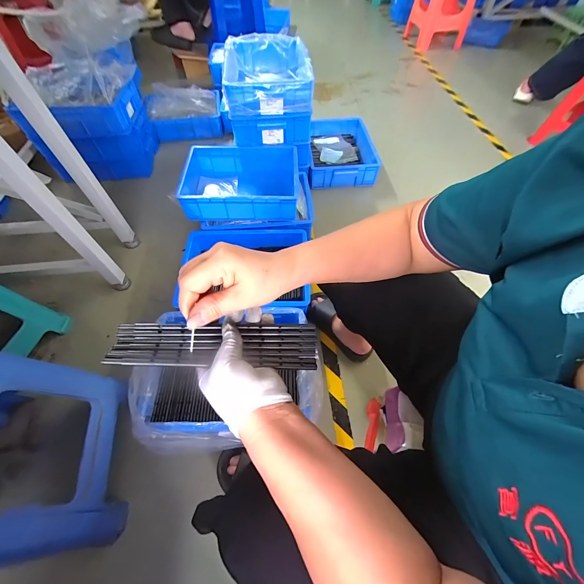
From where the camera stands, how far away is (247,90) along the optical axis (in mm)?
943

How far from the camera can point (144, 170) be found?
138.8 cm

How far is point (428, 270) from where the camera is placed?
1.225 ft

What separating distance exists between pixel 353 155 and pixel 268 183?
1.614 feet

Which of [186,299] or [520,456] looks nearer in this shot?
[520,456]

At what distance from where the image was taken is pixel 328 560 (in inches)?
8.35

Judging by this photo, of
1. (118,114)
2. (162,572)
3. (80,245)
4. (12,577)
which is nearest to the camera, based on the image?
(12,577)

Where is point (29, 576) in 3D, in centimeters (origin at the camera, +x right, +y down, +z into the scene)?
(-51.3, 55.5, 53.4)

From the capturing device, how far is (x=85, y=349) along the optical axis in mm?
879

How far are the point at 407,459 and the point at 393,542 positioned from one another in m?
0.197

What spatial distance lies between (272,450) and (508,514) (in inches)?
6.51

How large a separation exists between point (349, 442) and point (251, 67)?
1.528 m

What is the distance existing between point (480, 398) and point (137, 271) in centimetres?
110.1

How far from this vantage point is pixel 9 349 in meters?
0.752

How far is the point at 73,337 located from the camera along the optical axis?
2.881ft

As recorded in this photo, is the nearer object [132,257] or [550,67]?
[132,257]

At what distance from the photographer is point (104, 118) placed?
1.144 meters

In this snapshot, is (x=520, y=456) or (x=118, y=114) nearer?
(x=520, y=456)

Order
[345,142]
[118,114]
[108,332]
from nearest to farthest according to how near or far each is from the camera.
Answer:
1. [108,332]
2. [118,114]
3. [345,142]

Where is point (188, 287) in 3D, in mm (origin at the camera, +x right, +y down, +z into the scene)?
(-95, -4, 253)

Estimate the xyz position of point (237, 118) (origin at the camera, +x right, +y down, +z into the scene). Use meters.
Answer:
(-0.201, -0.637, 1.003)

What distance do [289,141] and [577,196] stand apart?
1064 mm

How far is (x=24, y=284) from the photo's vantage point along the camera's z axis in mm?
939
